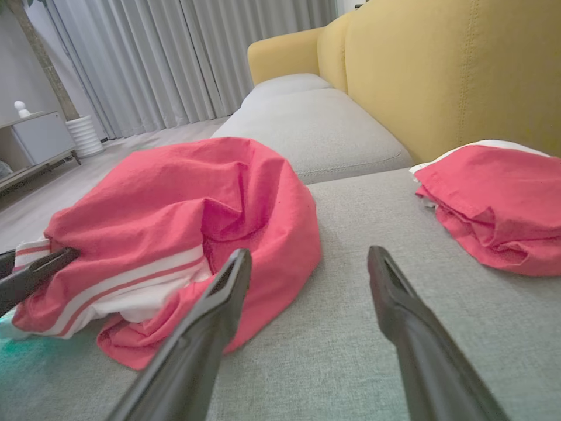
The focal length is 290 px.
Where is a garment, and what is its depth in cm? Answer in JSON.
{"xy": [145, 265], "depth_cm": 19.8}
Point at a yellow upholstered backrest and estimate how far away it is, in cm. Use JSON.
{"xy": [472, 71], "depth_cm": 47.0}
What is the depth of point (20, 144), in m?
2.051
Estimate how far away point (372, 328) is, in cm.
18.8
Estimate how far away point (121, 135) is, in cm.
351.0
